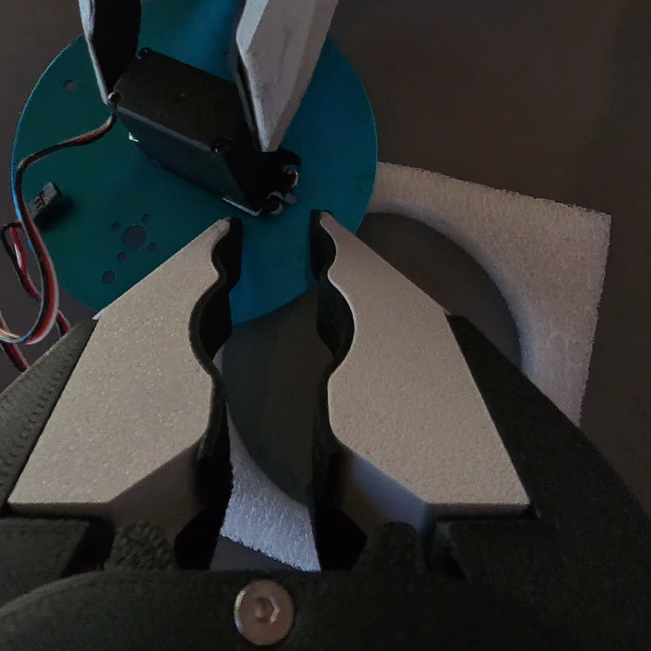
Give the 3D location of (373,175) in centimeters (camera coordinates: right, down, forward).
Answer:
(1.4, -4.9, 15.4)

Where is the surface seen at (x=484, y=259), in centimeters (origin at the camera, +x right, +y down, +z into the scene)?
(4.9, -2.3, 15.9)

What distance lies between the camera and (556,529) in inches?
2.67

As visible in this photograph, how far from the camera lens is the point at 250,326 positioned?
0.162 metres

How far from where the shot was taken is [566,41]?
0.175m

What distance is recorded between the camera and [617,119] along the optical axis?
16.9 cm

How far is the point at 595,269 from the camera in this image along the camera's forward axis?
15.4 centimetres

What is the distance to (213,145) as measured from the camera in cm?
11.7

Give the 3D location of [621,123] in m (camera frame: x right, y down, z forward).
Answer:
(0.098, -0.070, 0.169)

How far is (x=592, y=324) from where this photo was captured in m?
0.150

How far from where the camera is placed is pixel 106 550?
0.216ft

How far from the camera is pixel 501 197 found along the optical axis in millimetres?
159
